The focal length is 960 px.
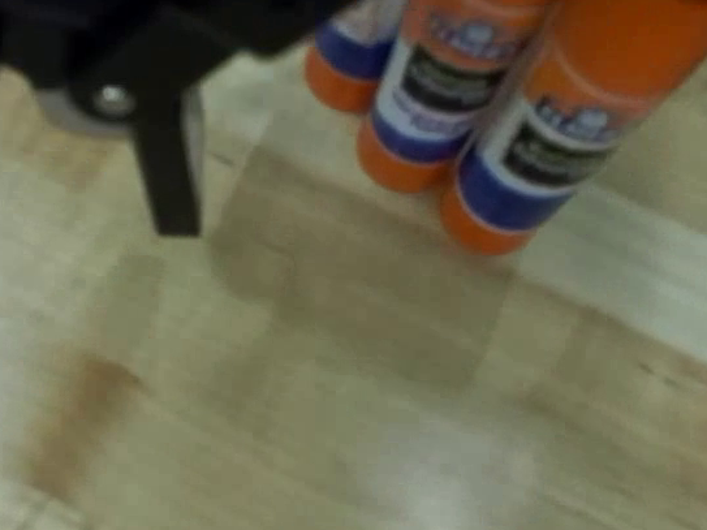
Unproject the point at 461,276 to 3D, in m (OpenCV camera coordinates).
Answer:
(0.021, 0.002, 0.191)

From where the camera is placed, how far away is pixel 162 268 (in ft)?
0.605

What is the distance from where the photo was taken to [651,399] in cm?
18.8

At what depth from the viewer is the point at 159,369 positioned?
0.179m

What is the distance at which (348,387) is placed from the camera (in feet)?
0.600

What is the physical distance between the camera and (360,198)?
0.194 m

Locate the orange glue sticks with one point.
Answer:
(442, 87)

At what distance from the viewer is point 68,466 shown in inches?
6.72

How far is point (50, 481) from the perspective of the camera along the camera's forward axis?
169 mm

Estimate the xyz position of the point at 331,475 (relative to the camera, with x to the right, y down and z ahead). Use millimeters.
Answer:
(-4, 40, 178)

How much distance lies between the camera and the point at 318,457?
7.03 inches
